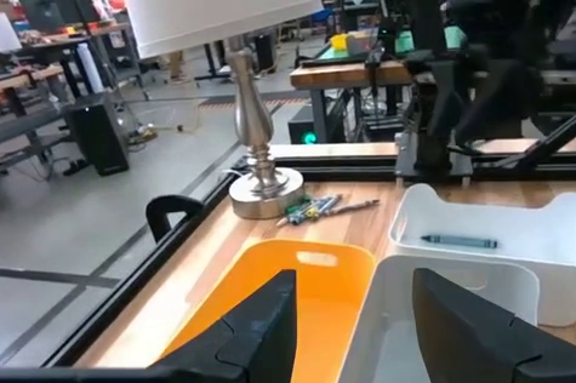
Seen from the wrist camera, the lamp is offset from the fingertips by 17.6 centimeters to the left.
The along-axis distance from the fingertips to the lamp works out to 39.0 centimeters.
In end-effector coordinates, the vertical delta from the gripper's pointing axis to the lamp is 11.4 centimeters up.
